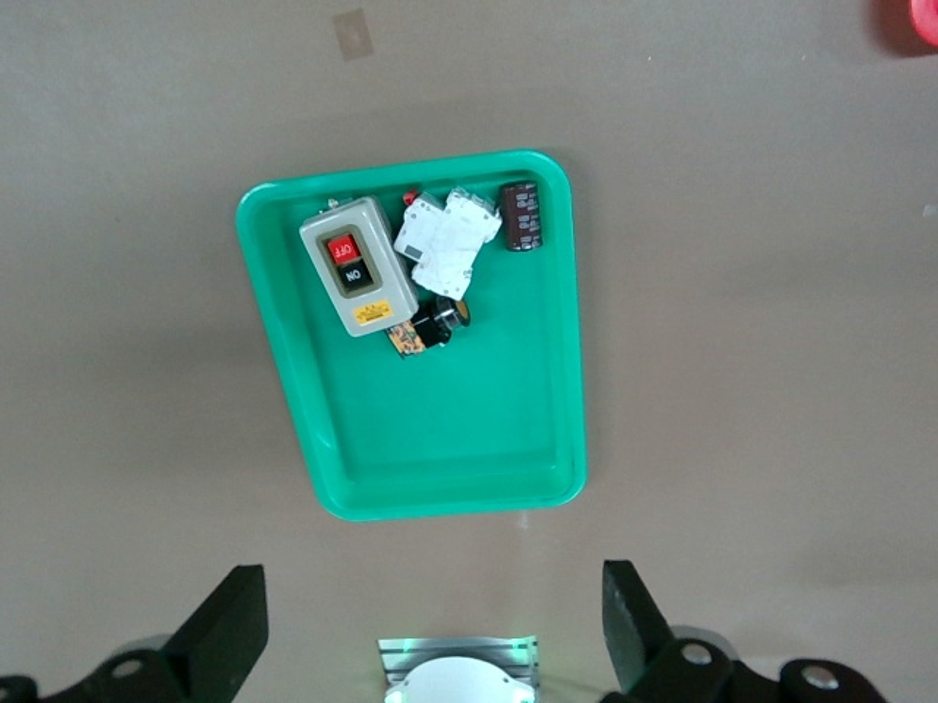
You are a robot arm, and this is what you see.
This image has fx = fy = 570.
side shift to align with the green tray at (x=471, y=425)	Right by 7 mm.
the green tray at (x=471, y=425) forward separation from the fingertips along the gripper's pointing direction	383 mm.
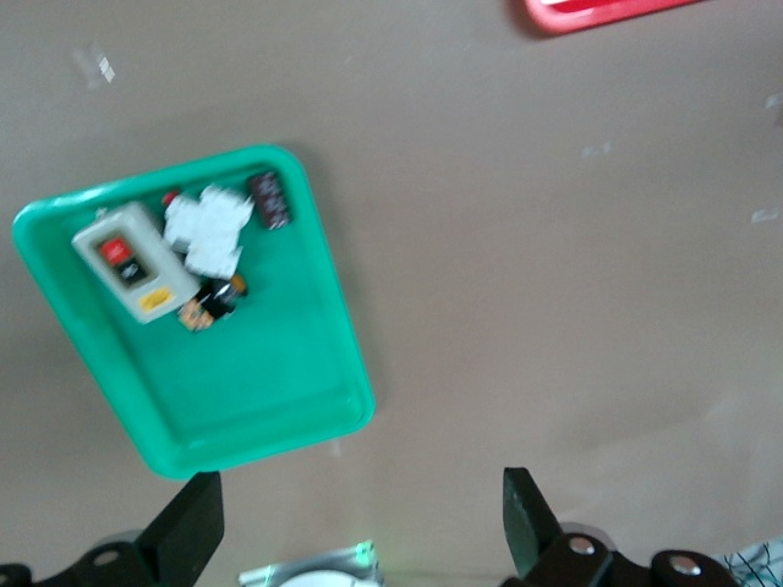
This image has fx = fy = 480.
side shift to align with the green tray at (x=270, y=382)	Left by 133 mm.
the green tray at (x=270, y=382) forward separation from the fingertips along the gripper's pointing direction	375 mm.
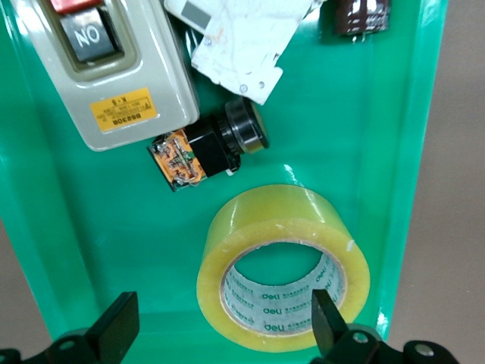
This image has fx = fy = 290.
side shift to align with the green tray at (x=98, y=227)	Left by 100 mm.
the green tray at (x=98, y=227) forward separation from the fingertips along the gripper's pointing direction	59 mm.
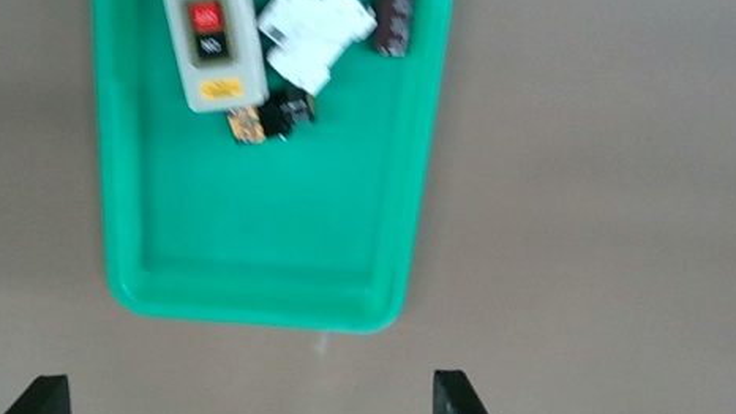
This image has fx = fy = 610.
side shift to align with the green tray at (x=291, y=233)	Right by 7 mm.
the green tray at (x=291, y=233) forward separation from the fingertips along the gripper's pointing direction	384 mm.
